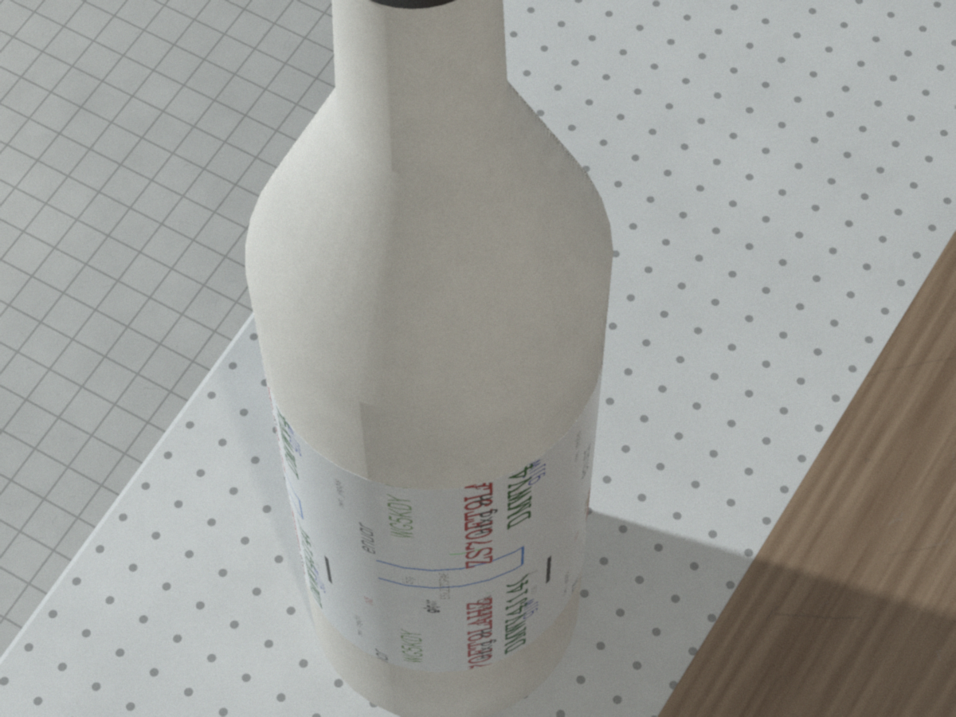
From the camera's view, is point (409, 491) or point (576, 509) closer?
point (409, 491)

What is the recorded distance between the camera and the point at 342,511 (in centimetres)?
47.3

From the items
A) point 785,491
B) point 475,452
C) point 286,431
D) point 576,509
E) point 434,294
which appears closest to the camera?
point 434,294

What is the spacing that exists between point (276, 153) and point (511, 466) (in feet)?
3.892

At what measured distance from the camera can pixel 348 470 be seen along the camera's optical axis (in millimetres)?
452

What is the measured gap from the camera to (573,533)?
516 millimetres

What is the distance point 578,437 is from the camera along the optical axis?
467mm

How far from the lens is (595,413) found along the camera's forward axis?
0.478m

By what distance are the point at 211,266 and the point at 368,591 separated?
3.525ft

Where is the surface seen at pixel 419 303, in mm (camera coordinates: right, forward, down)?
(-11, 402, -11)

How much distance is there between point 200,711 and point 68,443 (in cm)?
93.5

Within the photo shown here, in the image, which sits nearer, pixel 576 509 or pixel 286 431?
pixel 286 431

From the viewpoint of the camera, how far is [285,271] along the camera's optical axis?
416 mm

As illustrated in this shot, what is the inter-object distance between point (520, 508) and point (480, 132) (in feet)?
0.384

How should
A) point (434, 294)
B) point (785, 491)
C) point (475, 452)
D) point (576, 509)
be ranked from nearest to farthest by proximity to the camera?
point (434, 294), point (475, 452), point (576, 509), point (785, 491)

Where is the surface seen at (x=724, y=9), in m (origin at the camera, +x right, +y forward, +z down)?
(0.081, 0.699, -0.115)

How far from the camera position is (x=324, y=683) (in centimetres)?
58.7

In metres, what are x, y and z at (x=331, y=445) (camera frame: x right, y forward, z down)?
(-0.031, 0.445, 0.018)

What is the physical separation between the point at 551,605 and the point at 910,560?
0.402 ft

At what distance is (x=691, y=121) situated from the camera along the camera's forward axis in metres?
0.677

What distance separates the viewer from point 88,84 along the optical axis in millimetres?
1642

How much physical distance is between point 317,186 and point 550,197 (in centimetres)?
4.5
